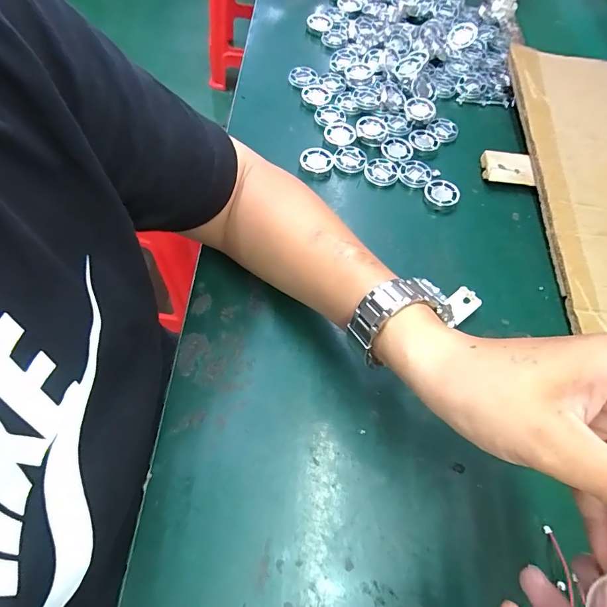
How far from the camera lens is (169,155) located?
26.3 cm

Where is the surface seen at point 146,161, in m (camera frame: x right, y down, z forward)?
(-0.099, -0.090, 0.251)

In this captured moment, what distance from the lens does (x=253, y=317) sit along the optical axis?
0.375m

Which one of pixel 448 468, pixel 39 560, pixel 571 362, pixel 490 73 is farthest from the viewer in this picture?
pixel 490 73

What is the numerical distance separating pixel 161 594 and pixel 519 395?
26.7 centimetres

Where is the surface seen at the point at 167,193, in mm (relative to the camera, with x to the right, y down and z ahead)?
(-95, -77, 277)

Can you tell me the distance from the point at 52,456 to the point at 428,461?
0.269 metres

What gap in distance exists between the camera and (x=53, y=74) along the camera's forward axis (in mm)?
193

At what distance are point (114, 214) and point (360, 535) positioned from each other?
0.931ft

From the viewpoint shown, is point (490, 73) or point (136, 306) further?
point (490, 73)

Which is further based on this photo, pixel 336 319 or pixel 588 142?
pixel 588 142

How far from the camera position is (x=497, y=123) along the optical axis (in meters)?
0.540

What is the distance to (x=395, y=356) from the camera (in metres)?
0.229

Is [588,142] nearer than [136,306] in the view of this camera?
No

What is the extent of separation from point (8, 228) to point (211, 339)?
19.6 cm

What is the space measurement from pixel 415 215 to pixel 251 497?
0.337 m

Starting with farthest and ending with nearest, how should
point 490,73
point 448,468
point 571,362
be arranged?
point 490,73, point 448,468, point 571,362

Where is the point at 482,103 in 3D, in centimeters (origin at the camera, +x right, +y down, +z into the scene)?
(24.8, -27.8, 55.0)

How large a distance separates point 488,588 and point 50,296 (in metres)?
0.350

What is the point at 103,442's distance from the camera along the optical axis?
0.898 feet

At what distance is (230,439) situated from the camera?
32.5cm

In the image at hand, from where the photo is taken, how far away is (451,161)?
0.493 metres

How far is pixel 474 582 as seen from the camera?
0.941 ft
